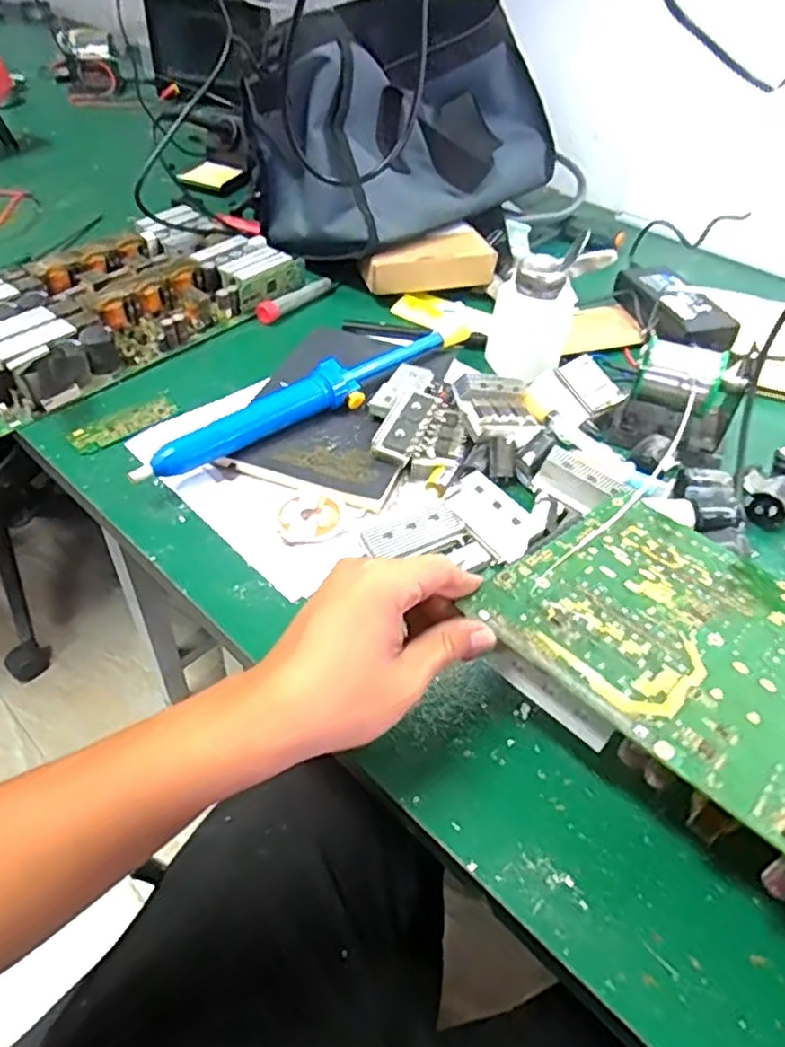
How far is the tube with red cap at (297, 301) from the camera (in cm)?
69.5
